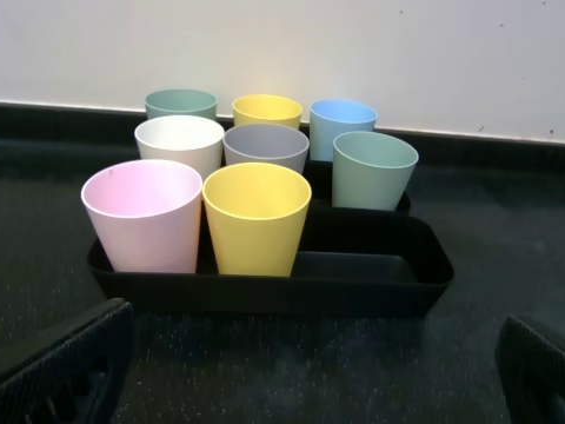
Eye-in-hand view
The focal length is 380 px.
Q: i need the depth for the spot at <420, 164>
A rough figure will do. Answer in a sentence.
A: It's 511 mm away.
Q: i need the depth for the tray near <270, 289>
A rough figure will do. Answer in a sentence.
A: It's 264 mm away.
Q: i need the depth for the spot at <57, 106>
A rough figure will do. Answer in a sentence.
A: It's 472 mm away.
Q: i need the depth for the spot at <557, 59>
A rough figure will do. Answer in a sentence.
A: It's 453 mm away.
